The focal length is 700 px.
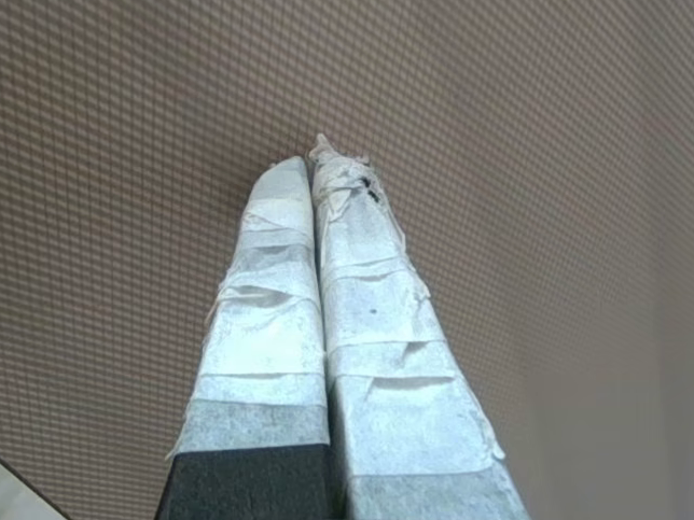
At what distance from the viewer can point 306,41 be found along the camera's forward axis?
13.4 centimetres

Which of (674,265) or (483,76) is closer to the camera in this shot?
(483,76)

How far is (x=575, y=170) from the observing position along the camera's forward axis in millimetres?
188

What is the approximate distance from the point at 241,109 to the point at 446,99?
0.051 metres

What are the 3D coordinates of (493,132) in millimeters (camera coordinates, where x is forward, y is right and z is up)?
(171, 34, 31)

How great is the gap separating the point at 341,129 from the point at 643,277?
0.384ft

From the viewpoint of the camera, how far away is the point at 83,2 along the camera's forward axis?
0.378ft

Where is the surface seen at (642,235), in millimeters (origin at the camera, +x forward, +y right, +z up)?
(208, 82, 7)

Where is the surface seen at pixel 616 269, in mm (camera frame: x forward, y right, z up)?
(209, 76, -2)

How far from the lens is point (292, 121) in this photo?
13.9 centimetres

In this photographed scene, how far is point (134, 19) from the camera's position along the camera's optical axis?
11.8 centimetres

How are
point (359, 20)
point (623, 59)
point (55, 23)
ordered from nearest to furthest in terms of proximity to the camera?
point (55, 23) < point (359, 20) < point (623, 59)

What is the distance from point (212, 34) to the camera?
0.124 m

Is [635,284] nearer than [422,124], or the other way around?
[422,124]

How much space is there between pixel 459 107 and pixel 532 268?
5.6cm

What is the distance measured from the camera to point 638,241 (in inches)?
8.22

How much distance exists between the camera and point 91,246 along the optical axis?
0.450 ft

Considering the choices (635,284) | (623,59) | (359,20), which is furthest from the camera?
(635,284)

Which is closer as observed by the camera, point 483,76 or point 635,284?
point 483,76

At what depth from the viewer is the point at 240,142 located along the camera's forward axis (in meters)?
0.135

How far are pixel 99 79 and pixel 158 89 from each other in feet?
0.036

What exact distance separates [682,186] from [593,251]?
1.28 inches

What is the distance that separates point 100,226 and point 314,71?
0.053 metres
